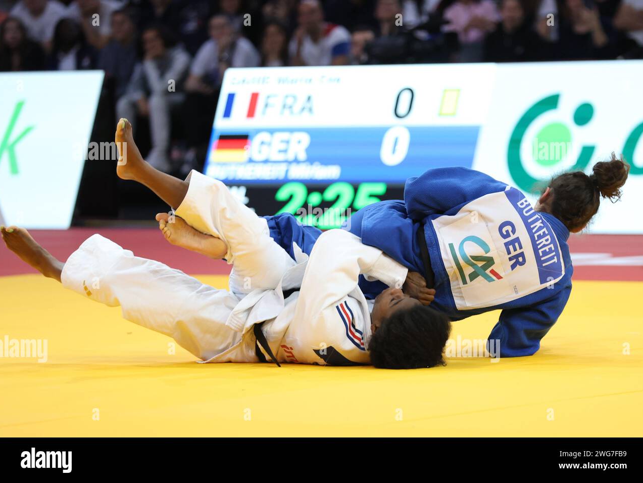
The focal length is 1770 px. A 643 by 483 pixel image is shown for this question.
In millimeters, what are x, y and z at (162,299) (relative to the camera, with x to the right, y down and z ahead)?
(-604, 221, 6735)

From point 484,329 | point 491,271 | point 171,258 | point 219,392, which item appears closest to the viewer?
point 219,392

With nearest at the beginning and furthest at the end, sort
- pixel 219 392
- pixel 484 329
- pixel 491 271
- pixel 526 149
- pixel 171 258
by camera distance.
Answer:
pixel 219 392
pixel 491 271
pixel 484 329
pixel 171 258
pixel 526 149

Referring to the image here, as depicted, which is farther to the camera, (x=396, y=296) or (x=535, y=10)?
(x=535, y=10)

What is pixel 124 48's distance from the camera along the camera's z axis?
21659 millimetres

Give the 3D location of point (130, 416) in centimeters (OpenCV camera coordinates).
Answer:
(-54, 49, 496)

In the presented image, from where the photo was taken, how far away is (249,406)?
517 centimetres

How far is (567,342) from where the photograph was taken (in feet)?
25.3

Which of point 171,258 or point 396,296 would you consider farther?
point 171,258

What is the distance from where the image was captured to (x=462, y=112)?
17155 millimetres

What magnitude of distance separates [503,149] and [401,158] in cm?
109

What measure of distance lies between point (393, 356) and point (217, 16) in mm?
15005

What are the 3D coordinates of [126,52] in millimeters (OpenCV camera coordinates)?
(-2394, -2307, 21659)

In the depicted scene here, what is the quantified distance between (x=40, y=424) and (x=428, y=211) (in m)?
2.53

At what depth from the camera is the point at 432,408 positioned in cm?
509

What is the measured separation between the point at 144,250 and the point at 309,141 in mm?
3502

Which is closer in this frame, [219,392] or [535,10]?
[219,392]

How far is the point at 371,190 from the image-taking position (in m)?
17.4

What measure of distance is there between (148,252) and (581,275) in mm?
3987

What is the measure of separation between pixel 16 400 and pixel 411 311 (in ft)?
4.61

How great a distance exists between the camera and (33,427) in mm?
4716

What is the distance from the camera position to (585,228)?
300 inches

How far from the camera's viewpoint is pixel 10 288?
450 inches
